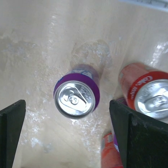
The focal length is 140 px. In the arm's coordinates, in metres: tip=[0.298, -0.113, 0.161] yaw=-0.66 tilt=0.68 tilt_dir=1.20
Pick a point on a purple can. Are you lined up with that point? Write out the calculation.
Purple can: pixel (76, 95)
Spot straight below the gripper: (73, 94)
Error right in the picture ~ 0.003 m
Error up in the picture ~ -0.001 m
Picture right, in the arm's axes = (cos(yaw), sin(yaw)) = (cos(-0.66), sin(-0.66)) = (0.790, -0.613)
Picture up, in the arm's axes = (-sin(yaw), cos(yaw)) = (0.613, 0.790)
Move = error right * picture right + error up * picture up = 0.003 * (0.790, -0.613) + (-0.001) * (0.613, 0.790) = (0.002, -0.003) m
Goal = tip + move = (0.298, -0.113) + (0.002, -0.003) = (0.300, -0.116) m
Length of the move = sqrt(0.002**2 + (-0.003)**2) = 0.004 m
Lined up (within 0.02 m)? 0.004 < 0.02, so yes
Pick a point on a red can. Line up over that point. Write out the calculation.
Red can: pixel (152, 94)
Spot straight below the gripper: (73, 94)
Error right in the picture ~ 0.092 m
Error up in the picture ~ 0.006 m
Picture right, in the arm's axes = (cos(yaw), sin(yaw)) = (cos(-0.66), sin(-0.66)) = (0.790, -0.613)
Picture up, in the arm's axes = (-sin(yaw), cos(yaw)) = (0.613, 0.790)
Move = error right * picture right + error up * picture up = 0.092 * (0.790, -0.613) + 0.006 * (0.613, 0.790) = (0.076, -0.052) m
Goal = tip + move = (0.298, -0.113) + (0.076, -0.052) = (0.374, -0.165) m
Length of the move = sqrt(0.076**2 + (-0.052)**2) = 0.092 m
Lined up before moving (within 0.02 m)? 0.092 >= 0.02, so no
